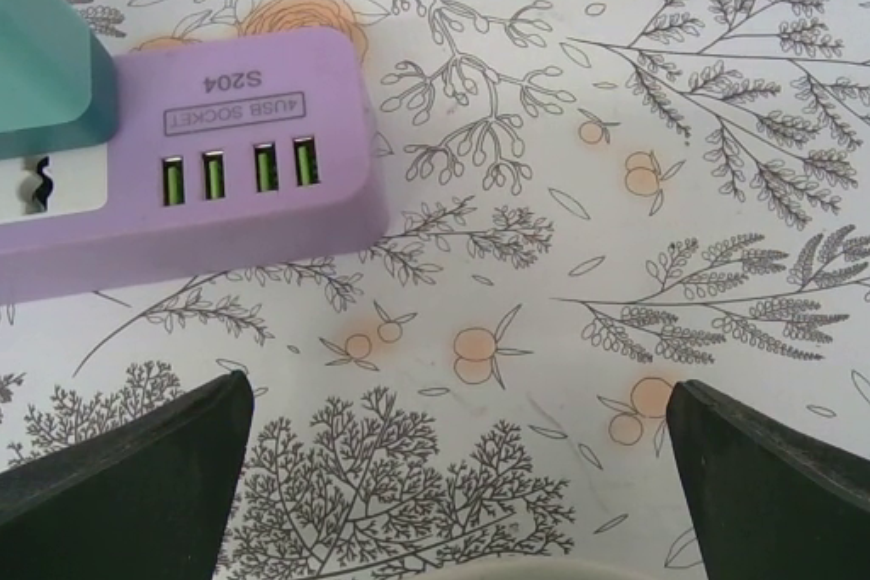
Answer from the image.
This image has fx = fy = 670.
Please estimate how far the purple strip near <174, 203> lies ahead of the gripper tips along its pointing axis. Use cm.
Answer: around 3.6 cm
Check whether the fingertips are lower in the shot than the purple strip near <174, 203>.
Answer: yes
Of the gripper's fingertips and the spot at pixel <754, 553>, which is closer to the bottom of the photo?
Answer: the spot at pixel <754, 553>
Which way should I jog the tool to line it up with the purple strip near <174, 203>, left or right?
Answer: left
